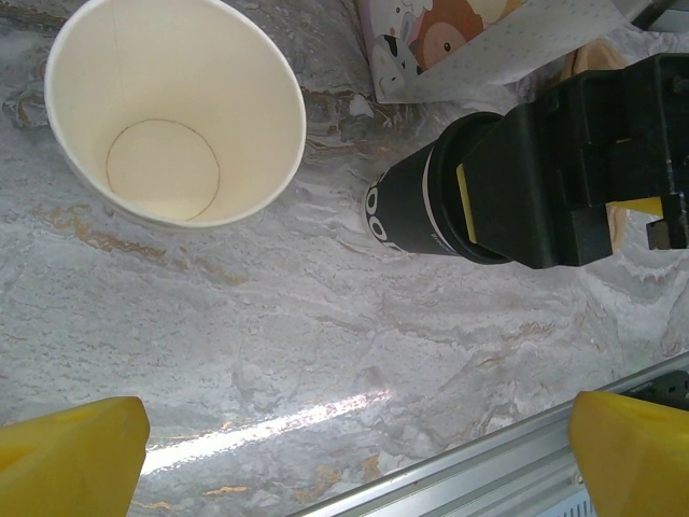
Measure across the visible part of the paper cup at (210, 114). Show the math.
Physical span ≈ 8.7 cm
Endpoints: (48, 114), (304, 114)
Span in the image = 304 - 48 = 256 px
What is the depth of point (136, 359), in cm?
25.2
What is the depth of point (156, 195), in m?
0.24
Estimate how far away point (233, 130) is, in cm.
22.5
